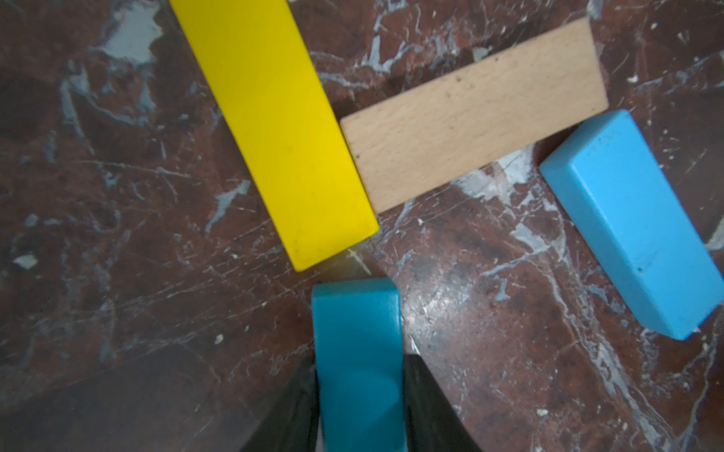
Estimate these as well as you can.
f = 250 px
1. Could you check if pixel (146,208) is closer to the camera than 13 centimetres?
yep
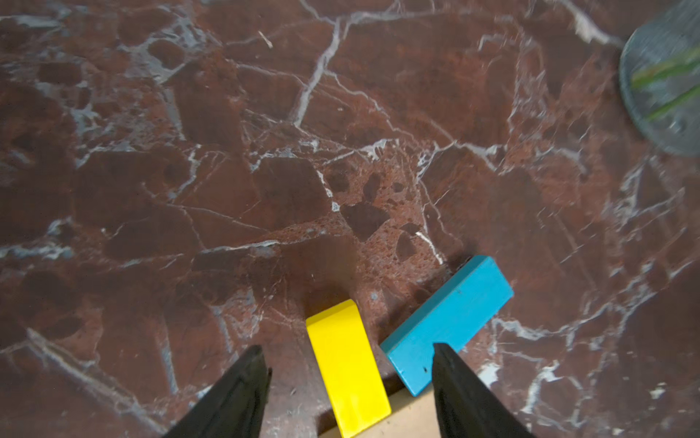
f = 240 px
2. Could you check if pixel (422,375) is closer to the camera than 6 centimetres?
nope
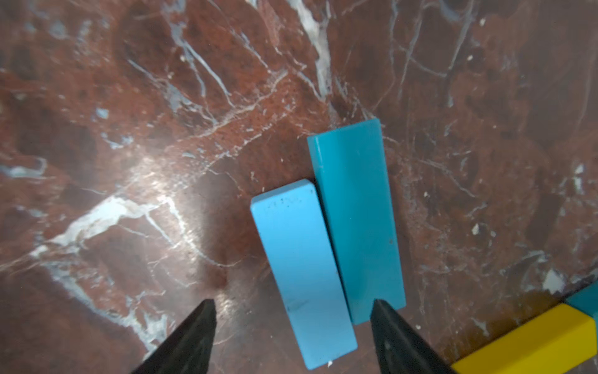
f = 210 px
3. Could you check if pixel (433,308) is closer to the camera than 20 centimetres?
yep
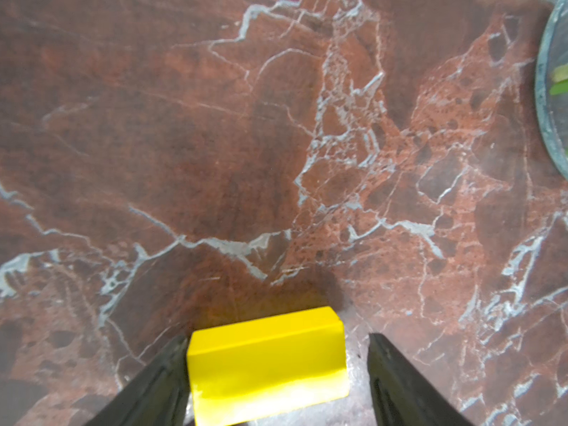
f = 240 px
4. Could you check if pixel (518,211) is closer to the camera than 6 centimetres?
nope
